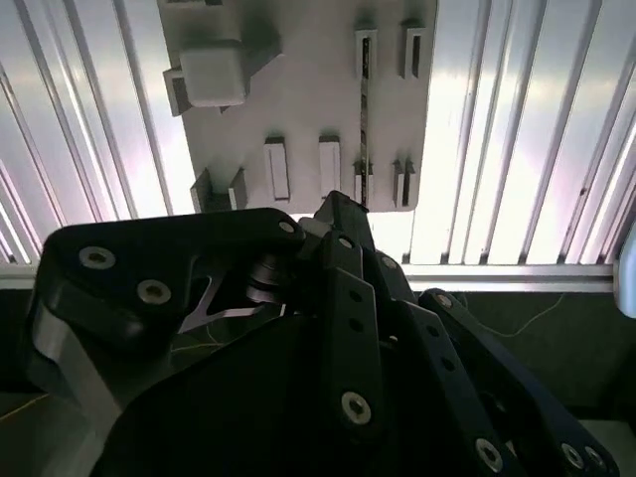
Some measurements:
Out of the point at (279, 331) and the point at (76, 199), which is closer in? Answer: point at (279, 331)
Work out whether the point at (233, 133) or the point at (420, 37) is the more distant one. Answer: point at (233, 133)
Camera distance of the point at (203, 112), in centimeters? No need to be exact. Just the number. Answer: 33
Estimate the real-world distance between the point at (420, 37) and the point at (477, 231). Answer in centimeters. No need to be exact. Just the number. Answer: 20
